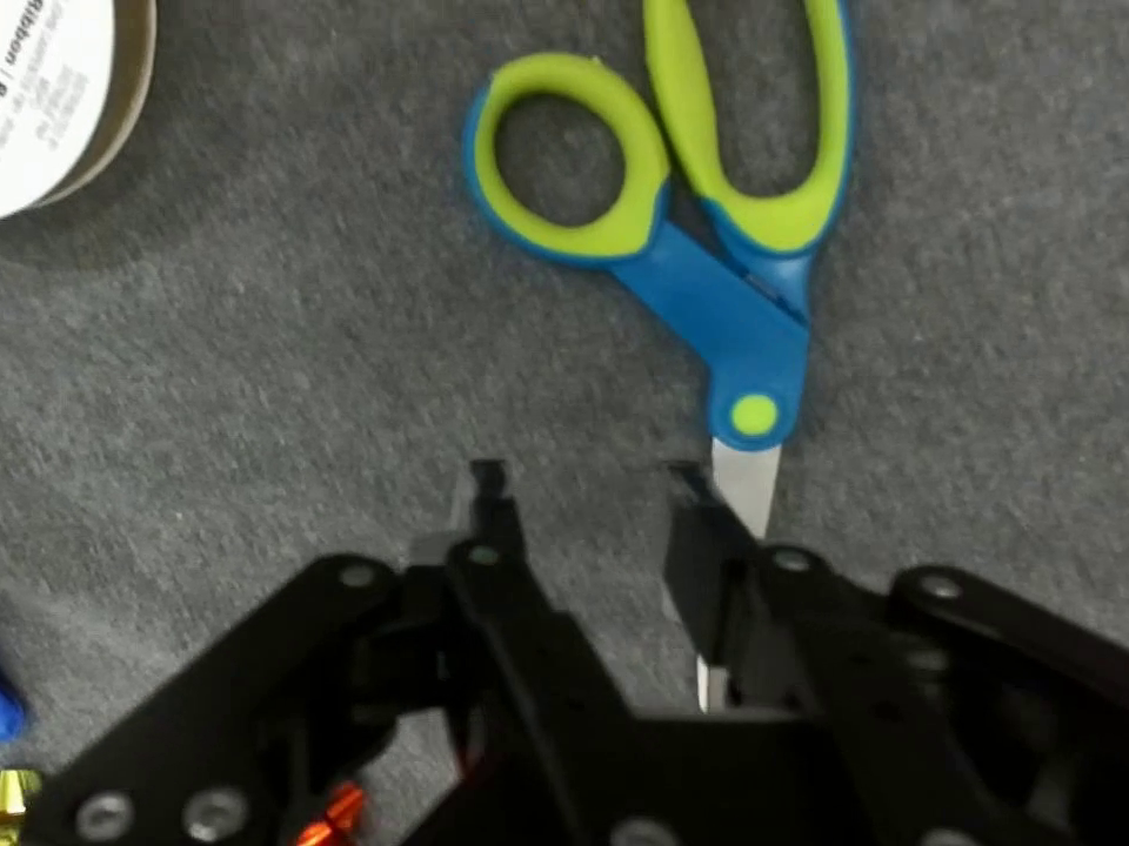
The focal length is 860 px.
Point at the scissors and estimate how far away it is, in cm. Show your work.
Position in the image: (727, 297)
Edges: (476, 200), (810, 271)
Apparent size = √((810 − 476)² + (271 − 200)²) = 341 px
True size ≈ 7.7 cm
Distance = focal length × true size / apparent size = 860 × 7.7 / 341 = 19.4 cm
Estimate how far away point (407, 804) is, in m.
0.286
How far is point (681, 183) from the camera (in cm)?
19.8
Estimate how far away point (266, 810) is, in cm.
8.4
